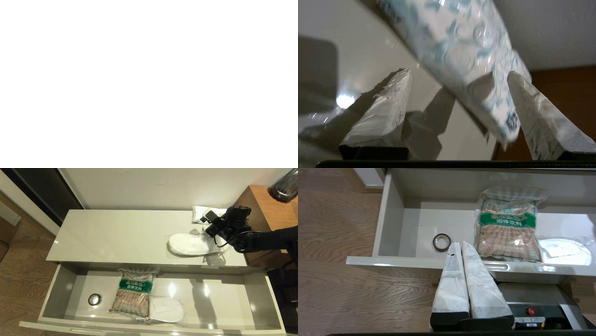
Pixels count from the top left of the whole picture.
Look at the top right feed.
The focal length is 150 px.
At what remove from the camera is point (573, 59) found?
0.220m

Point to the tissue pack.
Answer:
(465, 54)

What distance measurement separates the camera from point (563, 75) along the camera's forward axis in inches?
9.16
